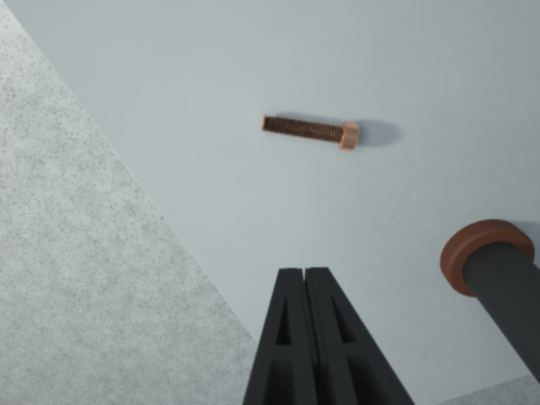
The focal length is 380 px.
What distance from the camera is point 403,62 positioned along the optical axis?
31.4 centimetres

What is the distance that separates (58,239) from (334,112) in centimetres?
139.3

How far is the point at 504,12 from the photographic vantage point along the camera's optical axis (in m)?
0.30

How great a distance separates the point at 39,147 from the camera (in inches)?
49.08

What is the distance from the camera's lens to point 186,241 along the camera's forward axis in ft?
1.28

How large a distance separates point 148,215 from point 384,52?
120.5 centimetres

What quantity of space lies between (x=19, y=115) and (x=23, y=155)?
0.448 ft

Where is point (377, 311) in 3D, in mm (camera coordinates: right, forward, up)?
(126, 441, -128)

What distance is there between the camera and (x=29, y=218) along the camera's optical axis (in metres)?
1.37

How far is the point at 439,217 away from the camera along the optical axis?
0.38 meters

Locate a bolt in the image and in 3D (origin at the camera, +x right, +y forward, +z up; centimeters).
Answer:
(314,130), at (3.8, 32.1, 6.1)

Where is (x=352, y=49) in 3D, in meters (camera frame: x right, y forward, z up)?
(0.068, 0.309, 0.126)

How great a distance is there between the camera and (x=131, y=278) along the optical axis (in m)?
1.50

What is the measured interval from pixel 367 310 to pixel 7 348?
1.84 metres

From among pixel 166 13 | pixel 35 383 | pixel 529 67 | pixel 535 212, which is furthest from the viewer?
pixel 35 383

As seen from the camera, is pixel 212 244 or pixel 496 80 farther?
pixel 212 244

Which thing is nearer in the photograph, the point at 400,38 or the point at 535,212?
the point at 400,38

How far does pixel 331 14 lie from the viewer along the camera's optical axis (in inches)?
11.67
